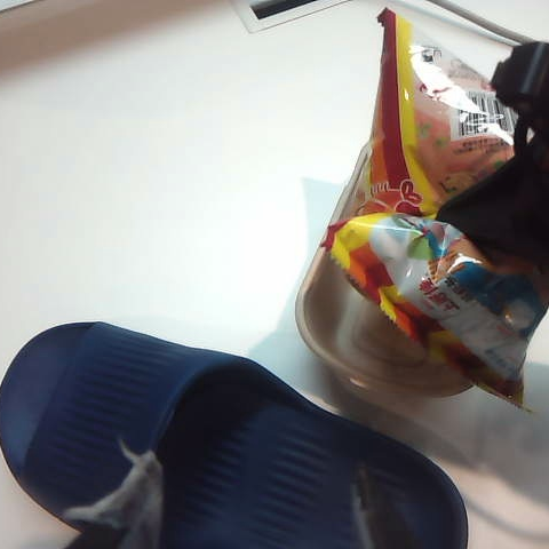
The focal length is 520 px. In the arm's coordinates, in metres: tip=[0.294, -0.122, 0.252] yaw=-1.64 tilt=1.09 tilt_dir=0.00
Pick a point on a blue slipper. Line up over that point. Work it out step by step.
Blue slipper: pixel (261, 463)
Spot straight below the gripper: below the image
Offset right in the image ≈ -0.036 m
Offset up in the image ≈ 0.049 m
Image right, in the arm's axes = (cos(yaw), sin(yaw)) = (cos(-1.64), sin(-1.64)) = (-0.069, -0.998)
Image up, in the arm's axes = (-sin(yaw), cos(yaw)) = (0.998, -0.069)
Move = offset right × image right + offset up × image up = -0.036 × (-0.069, -0.998) + 0.049 × (0.998, -0.069) = (0.051, 0.033) m
Target = tip + move = (0.294, -0.122) + (0.051, 0.033) = (0.345, -0.089) m
Length of the move = √(0.051² + 0.033²) = 0.061 m
Lined up before the move (within 0.02 m)? 0.061 ≥ 0.02, so no
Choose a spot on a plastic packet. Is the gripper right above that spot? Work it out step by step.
Plastic packet: pixel (471, 305)
Spot straight below the gripper: below the image
Offset right in the image ≈ 0.064 m
Offset up in the image ≈ 0.082 m
Image right, in the arm's axes = (cos(yaw), sin(yaw)) = (cos(-1.64), sin(-1.64)) = (-0.069, -0.998)
Image up, in the arm's axes = (-sin(yaw), cos(yaw)) = (0.998, -0.069)
Move = offset right × image right + offset up × image up = 0.064 × (-0.069, -0.998) + 0.082 × (0.998, -0.069) = (0.077, -0.070) m
Target = tip + move = (0.294, -0.122) + (0.077, -0.070) = (0.371, -0.192) m
Length of the move = √(0.077² + (-0.070)²) = 0.104 m
Lined up (within 0.02 m)? 0.104 ≥ 0.02, so no
